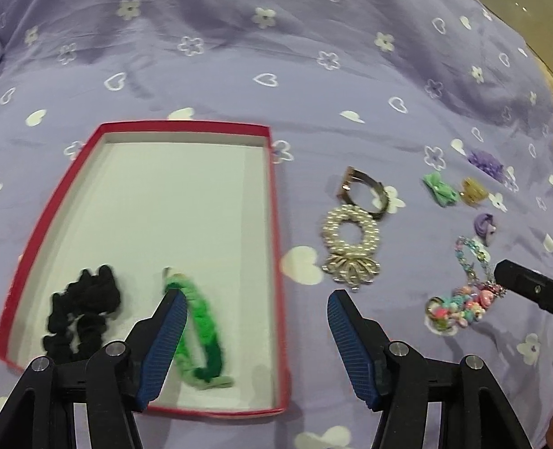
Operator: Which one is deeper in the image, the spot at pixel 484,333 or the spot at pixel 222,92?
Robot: The spot at pixel 222,92.
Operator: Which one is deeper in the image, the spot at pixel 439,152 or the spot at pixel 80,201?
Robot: The spot at pixel 439,152.
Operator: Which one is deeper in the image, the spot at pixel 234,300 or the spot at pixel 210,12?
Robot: The spot at pixel 210,12.
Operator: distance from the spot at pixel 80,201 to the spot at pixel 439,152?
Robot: 48.3 cm.
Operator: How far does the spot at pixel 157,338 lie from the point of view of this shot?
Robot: 8.0 cm.
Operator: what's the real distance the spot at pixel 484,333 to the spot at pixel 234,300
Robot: 24.6 cm.
